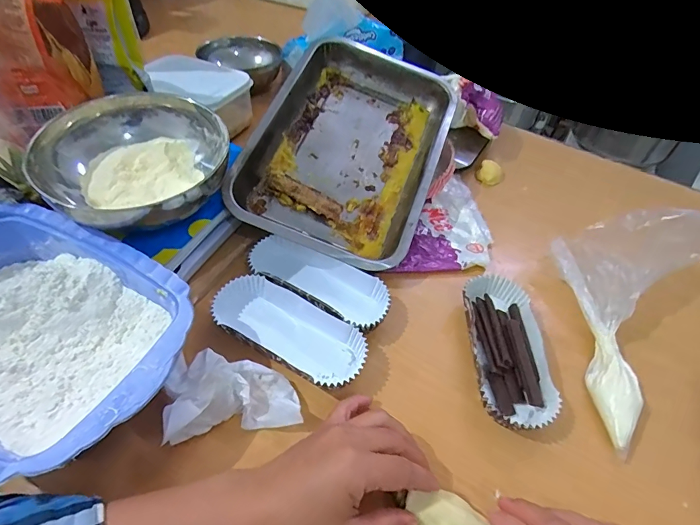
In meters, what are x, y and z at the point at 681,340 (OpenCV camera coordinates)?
(0.335, 0.078, 0.413)

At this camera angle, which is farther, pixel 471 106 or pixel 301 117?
pixel 471 106

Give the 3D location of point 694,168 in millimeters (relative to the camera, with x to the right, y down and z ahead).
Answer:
(1238, -336, 1464)

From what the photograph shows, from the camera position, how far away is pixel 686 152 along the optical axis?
4.813 feet

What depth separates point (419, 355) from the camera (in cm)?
38.8

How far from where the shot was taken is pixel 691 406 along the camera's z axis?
36.7 cm

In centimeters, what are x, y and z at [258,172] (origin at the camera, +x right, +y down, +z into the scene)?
(-10.4, -10.2, 46.4)

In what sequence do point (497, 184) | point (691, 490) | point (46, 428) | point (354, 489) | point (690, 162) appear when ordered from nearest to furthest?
point (354, 489), point (46, 428), point (691, 490), point (497, 184), point (690, 162)

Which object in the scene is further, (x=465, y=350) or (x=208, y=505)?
(x=465, y=350)

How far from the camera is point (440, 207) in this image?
1.715 ft

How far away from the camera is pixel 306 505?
0.244m

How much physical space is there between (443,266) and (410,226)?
60 mm

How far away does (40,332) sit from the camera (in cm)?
34.6

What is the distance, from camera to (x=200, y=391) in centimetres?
31.3

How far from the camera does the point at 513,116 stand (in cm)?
167.1

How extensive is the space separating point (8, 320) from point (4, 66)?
257 millimetres

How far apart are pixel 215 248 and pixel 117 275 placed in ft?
0.335

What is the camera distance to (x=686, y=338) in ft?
1.363

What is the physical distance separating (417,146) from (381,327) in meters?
0.256

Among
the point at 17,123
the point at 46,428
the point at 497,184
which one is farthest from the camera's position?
the point at 497,184

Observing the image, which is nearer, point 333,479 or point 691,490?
point 333,479

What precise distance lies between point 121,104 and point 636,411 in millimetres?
560

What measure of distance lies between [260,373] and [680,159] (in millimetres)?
1777
